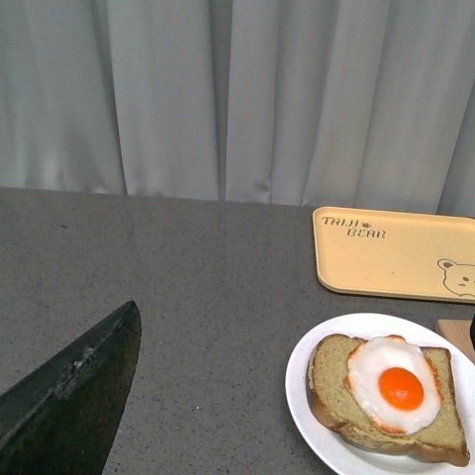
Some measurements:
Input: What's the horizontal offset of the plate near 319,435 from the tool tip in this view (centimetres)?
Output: Approximately 3.6 centimetres to the right.
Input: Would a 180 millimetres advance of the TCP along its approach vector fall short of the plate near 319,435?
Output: No
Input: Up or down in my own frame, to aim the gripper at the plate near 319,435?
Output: Move the gripper down.
